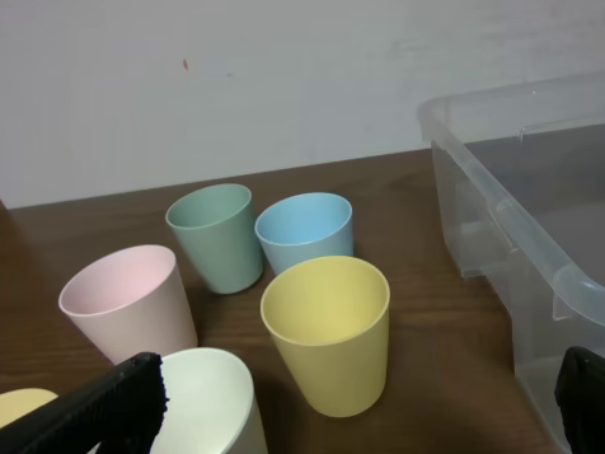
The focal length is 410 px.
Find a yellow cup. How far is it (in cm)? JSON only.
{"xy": [326, 300], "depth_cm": 28.5}
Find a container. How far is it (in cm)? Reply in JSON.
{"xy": [554, 165], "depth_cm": 39.1}
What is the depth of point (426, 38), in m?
0.515
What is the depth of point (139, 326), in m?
0.276
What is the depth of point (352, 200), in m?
0.507
